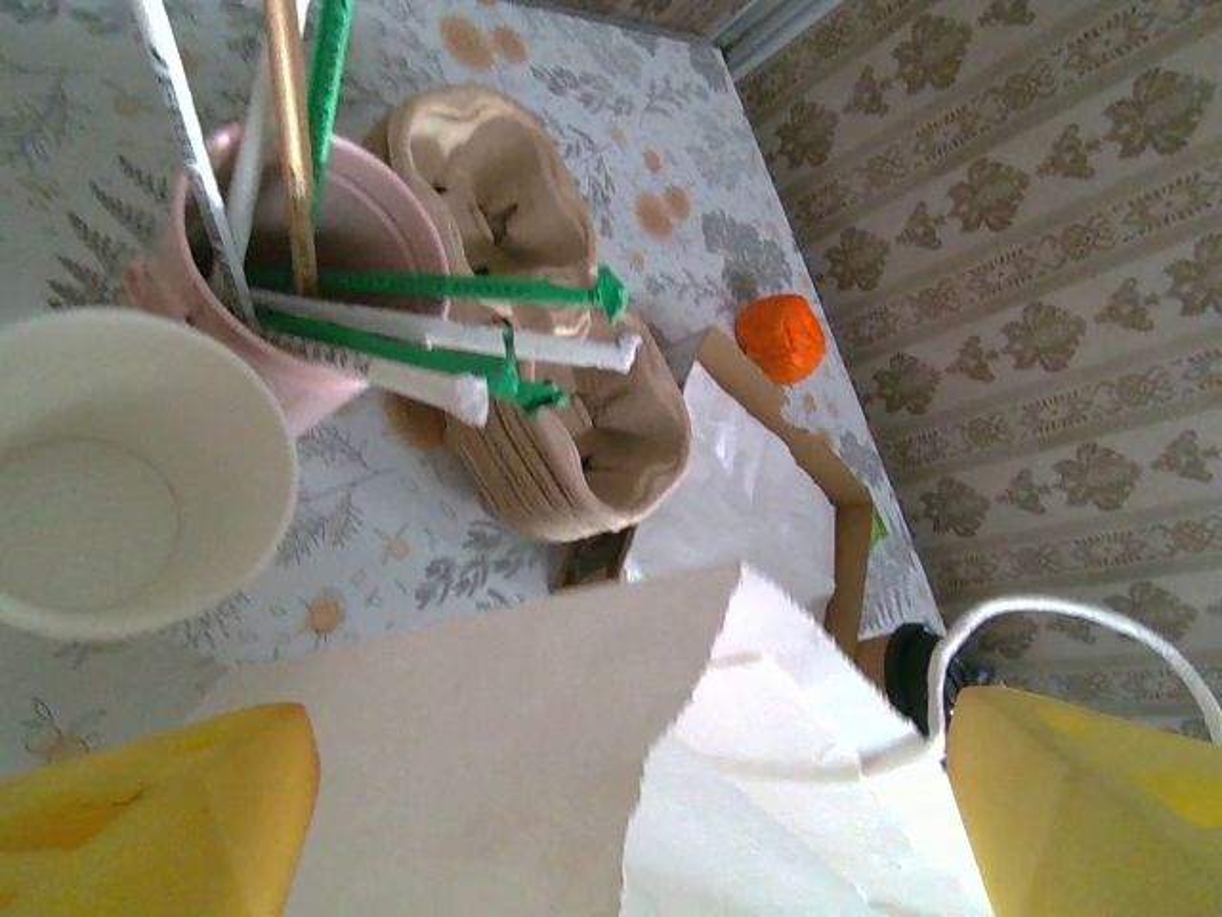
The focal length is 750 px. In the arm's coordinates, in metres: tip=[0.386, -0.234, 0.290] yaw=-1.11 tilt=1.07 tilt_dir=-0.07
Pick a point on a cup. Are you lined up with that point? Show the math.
Cup: pixel (149, 457)
Going straight down, the gripper lands at: (342, 753)
Gap right in the picture: about -0.030 m
Gap up in the picture: about 0.105 m
Picture right, in the arm's axes = (cos(yaw), sin(yaw)) = (cos(-1.11), sin(-1.11)) = (0.445, -0.896)
Picture up, in the arm's axes = (-sin(yaw), cos(yaw)) = (0.896, 0.445)
Move = gap right * picture right + gap up * picture up = -0.030 * (0.445, -0.896) + 0.105 * (0.896, 0.445) = (0.081, 0.074) m
Target = tip + move = (0.386, -0.234) + (0.081, 0.074) = (0.467, -0.160) m
Length of the move = sqrt(0.081^2 + 0.074^2) = 0.110 m
Lined up (within 0.02 m)? 0.110 >= 0.02, so no
